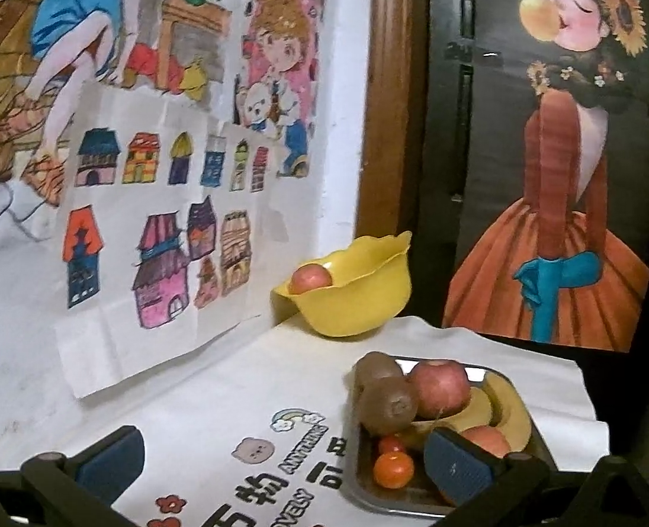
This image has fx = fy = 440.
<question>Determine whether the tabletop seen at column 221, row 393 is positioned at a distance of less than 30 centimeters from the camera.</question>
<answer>Nope.</answer>
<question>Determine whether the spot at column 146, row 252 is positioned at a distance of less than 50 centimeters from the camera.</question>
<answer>Yep.</answer>
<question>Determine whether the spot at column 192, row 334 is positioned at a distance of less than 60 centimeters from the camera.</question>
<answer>Yep.</answer>
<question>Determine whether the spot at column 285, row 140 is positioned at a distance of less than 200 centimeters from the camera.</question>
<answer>Yep.</answer>
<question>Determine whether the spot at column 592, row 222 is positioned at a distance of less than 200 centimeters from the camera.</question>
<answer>Yep.</answer>
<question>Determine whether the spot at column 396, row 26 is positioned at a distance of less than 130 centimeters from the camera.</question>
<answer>Yep.</answer>
